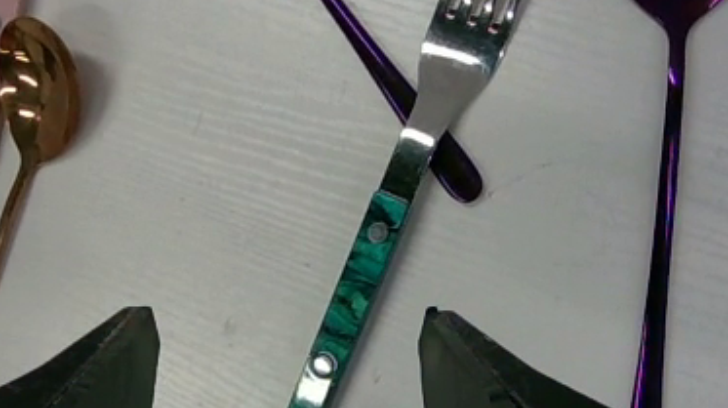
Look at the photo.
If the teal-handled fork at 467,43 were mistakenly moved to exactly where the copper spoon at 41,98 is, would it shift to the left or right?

left

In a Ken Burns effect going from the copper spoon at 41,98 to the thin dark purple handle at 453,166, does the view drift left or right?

right

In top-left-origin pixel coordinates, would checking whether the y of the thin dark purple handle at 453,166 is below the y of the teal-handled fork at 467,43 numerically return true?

no

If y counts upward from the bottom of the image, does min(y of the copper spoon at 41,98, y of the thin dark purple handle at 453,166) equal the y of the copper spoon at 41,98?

no

